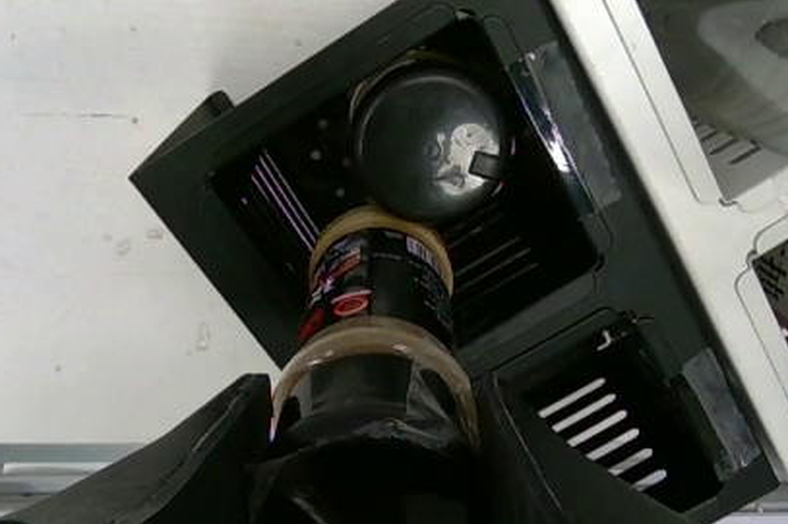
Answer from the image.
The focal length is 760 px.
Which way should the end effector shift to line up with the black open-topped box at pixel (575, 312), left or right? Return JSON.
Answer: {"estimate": "right"}
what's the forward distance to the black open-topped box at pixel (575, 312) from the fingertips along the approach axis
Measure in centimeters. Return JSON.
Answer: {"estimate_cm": 4.9}
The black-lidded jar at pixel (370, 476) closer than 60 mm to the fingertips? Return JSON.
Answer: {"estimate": true}
